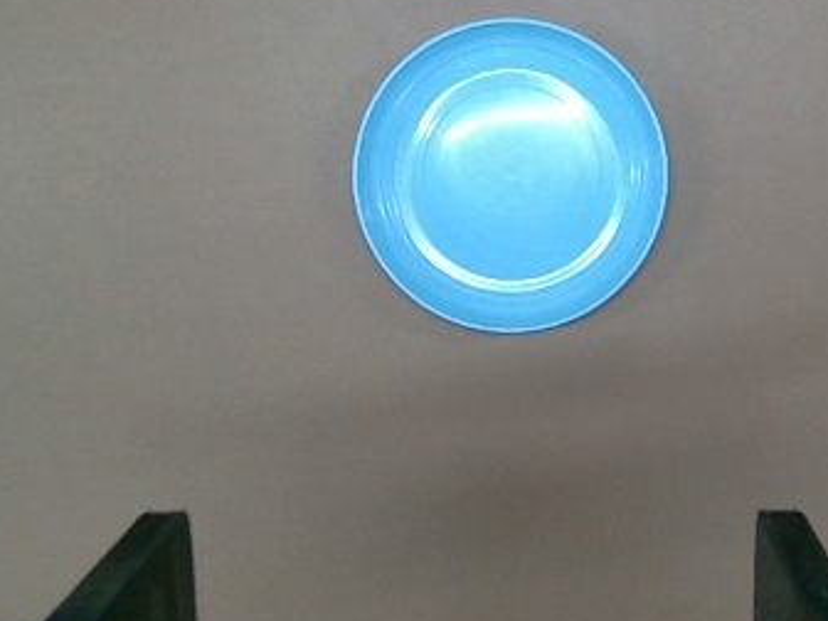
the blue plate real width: 19.6 cm
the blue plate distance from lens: 61.2 cm
